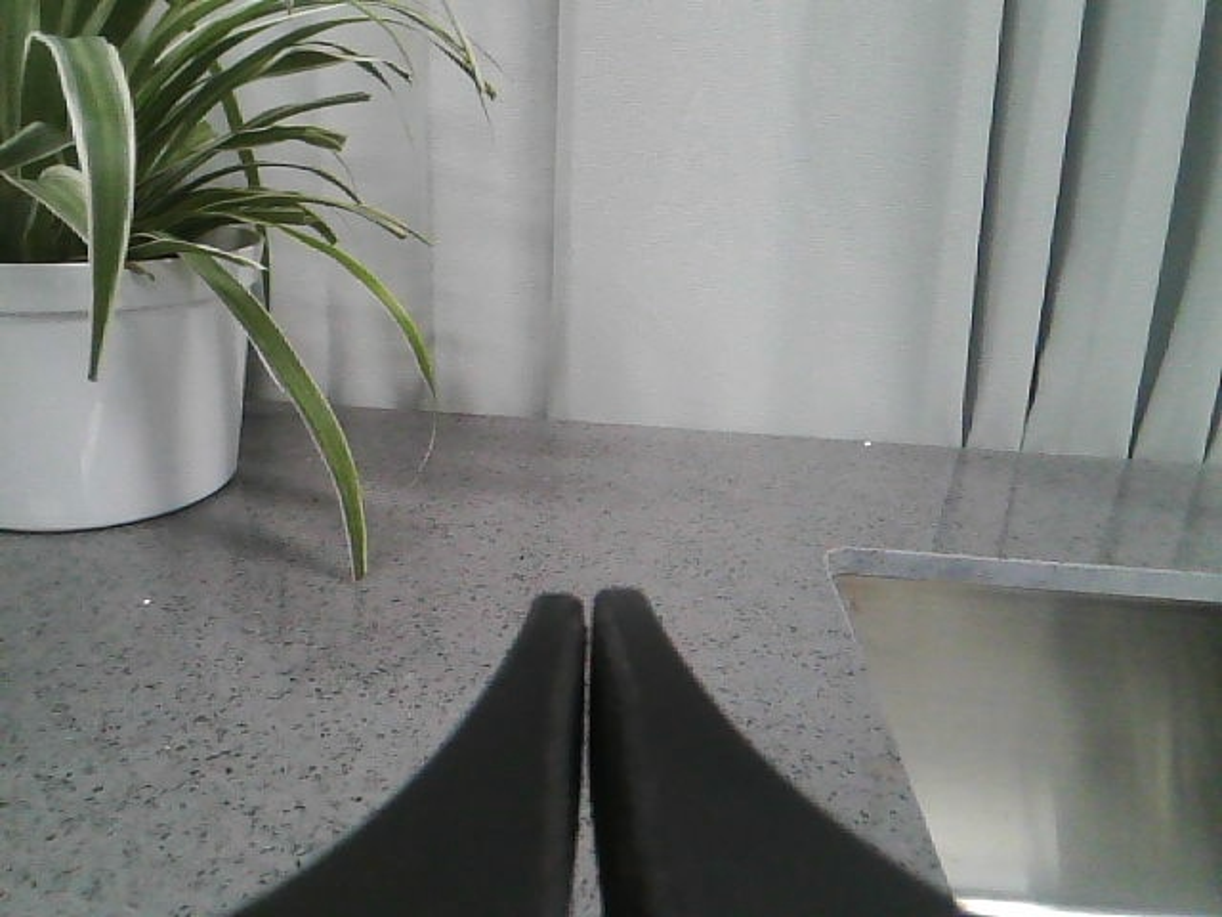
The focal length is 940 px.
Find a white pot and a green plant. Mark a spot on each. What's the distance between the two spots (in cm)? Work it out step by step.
White pot: at (117, 392), depth ≈ 45.8 cm
Green plant: at (172, 115), depth ≈ 47.4 cm
Gap across the image ≈ 14.1 cm
Depth gap = 47.4 − 45.8 = 1.6 cm
Distance = √(gap across the image² + depth gap²) = √(14.1² + 1.6²) = 14.2 cm
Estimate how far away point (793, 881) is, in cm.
6.1
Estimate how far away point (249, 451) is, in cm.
57.8
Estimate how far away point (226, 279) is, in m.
0.411
